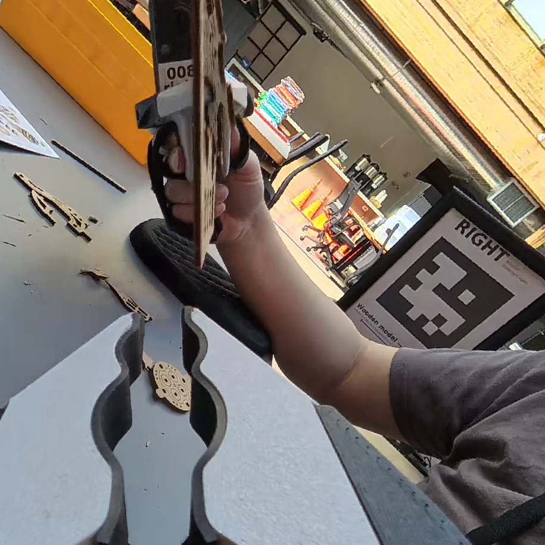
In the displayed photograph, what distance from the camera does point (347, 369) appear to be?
529 mm

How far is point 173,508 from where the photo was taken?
0.240 m

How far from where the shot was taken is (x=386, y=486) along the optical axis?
0.260ft

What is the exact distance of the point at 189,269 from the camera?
46.9 cm

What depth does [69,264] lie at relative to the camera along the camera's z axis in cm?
33.9

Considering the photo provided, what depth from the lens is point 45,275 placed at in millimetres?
304

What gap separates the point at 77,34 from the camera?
2.068 feet

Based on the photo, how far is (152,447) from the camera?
26.4 centimetres
